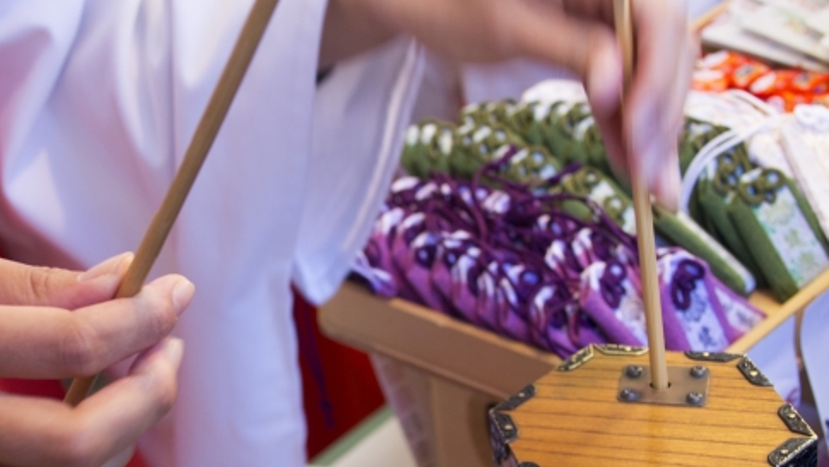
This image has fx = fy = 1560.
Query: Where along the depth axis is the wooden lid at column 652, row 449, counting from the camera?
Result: approx. 57.7 centimetres
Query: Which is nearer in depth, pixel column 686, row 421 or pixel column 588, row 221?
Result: pixel column 686, row 421
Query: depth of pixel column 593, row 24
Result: approx. 62.0 centimetres
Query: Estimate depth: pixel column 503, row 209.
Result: approx. 87.8 centimetres
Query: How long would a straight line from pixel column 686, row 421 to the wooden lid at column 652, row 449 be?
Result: approx. 2.0 centimetres
